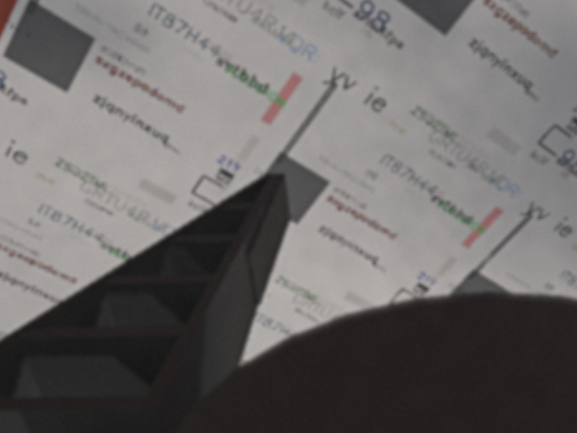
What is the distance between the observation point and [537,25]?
140 millimetres

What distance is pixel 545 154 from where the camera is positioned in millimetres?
160

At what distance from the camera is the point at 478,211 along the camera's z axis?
174 mm

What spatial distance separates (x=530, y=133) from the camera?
0.515ft

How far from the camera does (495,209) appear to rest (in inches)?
6.79
